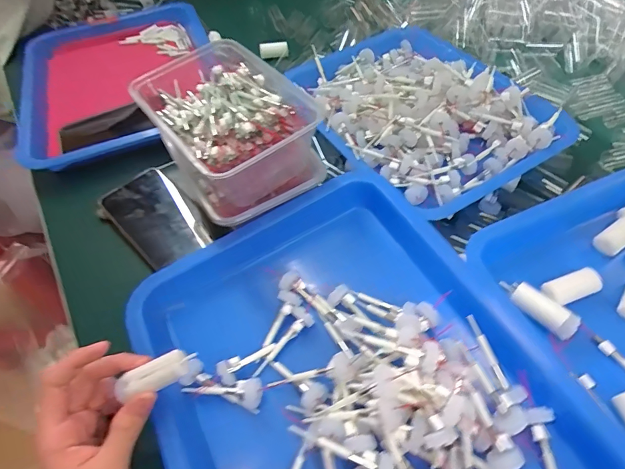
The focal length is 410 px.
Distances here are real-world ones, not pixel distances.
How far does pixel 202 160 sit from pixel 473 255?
0.781 feet

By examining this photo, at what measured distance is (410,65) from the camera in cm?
52.3

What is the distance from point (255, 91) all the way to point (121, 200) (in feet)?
0.63

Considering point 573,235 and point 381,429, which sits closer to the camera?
point 381,429

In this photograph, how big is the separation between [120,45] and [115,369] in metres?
0.56

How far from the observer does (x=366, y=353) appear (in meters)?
0.31

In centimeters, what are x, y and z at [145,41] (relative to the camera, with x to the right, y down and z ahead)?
(-26.2, -30.4, 65.2)

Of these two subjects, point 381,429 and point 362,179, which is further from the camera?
point 362,179

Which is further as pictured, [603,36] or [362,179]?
[603,36]

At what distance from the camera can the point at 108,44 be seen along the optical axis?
0.65 meters

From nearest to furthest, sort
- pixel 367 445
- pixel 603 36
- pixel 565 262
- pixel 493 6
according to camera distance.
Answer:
1. pixel 367 445
2. pixel 565 262
3. pixel 603 36
4. pixel 493 6

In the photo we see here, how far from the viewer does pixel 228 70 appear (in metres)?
0.40

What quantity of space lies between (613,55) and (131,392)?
0.66 metres

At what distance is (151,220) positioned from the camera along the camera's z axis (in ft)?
1.42

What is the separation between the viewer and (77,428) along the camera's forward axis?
0.28 m

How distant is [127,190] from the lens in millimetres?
454

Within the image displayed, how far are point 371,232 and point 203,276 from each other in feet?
0.56

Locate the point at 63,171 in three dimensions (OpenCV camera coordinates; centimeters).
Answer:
(-29.4, -7.4, 48.8)

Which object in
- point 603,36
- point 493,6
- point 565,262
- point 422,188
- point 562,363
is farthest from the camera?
point 493,6

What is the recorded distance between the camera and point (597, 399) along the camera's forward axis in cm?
29.0

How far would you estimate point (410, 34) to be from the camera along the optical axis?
1.875 feet

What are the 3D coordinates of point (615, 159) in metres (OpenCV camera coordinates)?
(0.321, -0.079, 0.438)

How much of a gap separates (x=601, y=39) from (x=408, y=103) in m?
0.32
